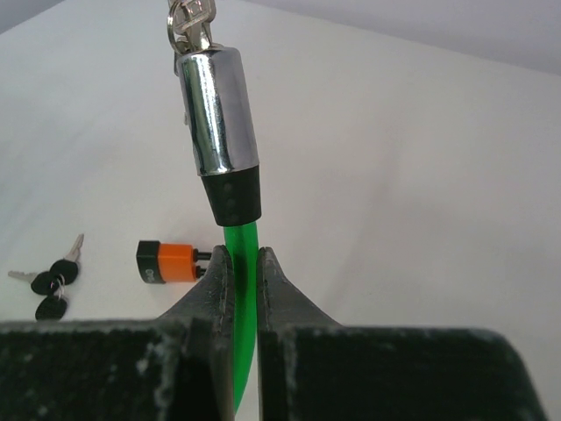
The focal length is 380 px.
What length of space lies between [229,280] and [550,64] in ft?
1.824

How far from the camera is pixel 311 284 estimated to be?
31.2 centimetres

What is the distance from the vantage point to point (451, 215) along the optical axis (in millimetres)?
356

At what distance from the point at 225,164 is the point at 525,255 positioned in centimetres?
31.0

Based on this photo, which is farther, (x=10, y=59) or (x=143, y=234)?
(x=10, y=59)

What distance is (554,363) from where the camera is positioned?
278 millimetres

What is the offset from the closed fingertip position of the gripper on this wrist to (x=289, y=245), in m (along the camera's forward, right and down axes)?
(0.186, 0.021, 0.012)

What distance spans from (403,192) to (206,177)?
0.286m

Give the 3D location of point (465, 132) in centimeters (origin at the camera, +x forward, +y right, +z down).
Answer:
(42.4, 19.8, -8.4)

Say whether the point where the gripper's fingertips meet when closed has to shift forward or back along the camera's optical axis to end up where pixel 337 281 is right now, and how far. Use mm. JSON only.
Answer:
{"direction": "forward", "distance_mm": 166}

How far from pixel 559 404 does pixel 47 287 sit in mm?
386

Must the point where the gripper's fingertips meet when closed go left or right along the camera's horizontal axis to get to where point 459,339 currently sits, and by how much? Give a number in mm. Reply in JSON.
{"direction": "right", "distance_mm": 29}

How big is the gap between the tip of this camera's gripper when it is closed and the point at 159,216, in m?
0.230

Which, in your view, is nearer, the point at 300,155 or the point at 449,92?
the point at 300,155

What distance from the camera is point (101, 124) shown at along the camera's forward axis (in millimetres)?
437

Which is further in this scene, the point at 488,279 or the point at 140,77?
the point at 140,77

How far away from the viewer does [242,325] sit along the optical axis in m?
0.129

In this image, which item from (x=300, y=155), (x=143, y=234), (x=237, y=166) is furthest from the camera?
(x=300, y=155)

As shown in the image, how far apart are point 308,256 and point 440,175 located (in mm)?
163

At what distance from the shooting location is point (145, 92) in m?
0.474

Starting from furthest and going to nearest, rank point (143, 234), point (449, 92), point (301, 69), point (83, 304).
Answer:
point (301, 69), point (449, 92), point (143, 234), point (83, 304)

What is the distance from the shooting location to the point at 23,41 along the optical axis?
561 millimetres

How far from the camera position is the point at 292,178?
0.384 m

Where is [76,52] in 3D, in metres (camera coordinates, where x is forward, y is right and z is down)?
(0.539, -0.306, -0.238)

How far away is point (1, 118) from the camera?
1.459ft

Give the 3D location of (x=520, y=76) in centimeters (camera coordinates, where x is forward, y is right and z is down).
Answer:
(48.3, 29.2, -16.3)
